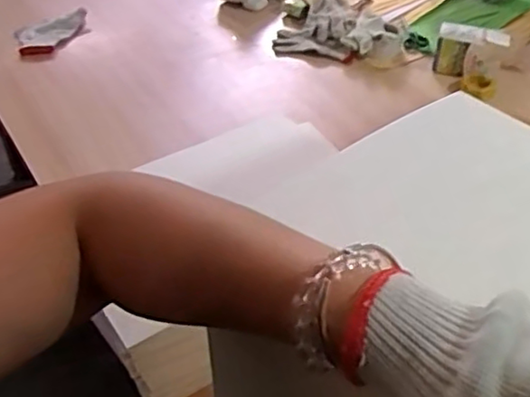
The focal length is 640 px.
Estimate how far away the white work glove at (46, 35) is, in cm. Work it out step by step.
Edges: (14, 38), (87, 13)
True size ≈ 16.7 cm
Size in the image = √((87 - 14)² + (38 - 13)²) = 77 px
Distance = focal length · true size / size in the image = 640 · 16.7 / 77 = 138.8 cm
